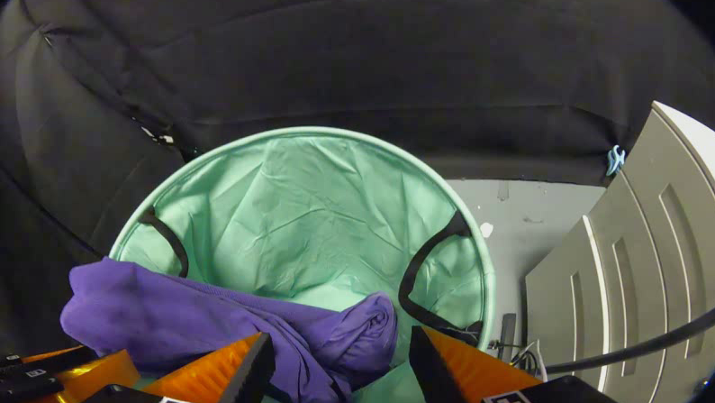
point (x=377, y=166) camera distance: 13.3 inches
the hamper located at (x=296, y=131) camera distance: 13.0 inches
point (x=176, y=391) camera distance: 2.8 inches
point (x=113, y=214) camera distance: 25.8 inches
point (x=200, y=396) camera distance: 2.8 inches
point (x=92, y=170) camera distance: 22.0 inches
point (x=203, y=363) depth from viewpoint: 3.8 inches
